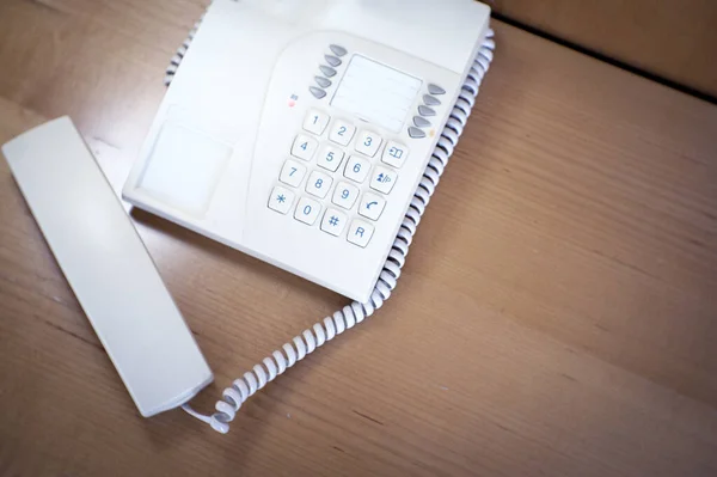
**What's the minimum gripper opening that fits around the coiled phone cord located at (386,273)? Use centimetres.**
1.0 centimetres

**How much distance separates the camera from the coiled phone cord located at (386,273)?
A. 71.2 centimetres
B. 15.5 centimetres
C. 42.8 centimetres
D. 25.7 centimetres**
A

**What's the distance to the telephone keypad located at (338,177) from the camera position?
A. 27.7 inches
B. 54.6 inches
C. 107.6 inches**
A

